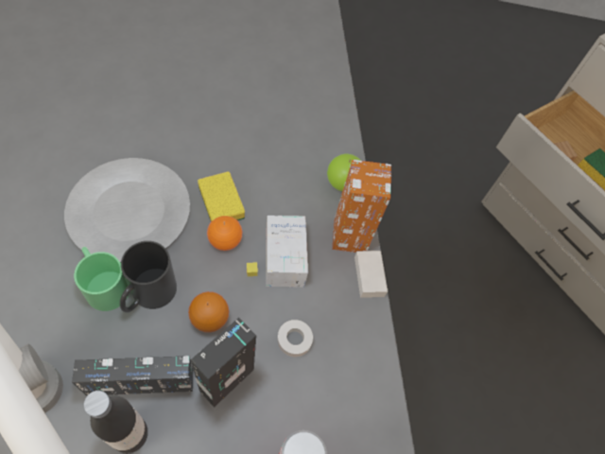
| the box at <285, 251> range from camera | 0.981 meters. |
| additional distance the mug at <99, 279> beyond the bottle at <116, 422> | 0.274 meters. |
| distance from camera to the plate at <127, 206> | 1.064 meters. |
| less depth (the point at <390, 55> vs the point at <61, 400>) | The point at <61, 400>. |
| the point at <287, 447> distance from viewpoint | 0.758 meters. |
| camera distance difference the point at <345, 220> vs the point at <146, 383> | 0.135 meters. |
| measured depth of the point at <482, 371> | 1.745 meters. |
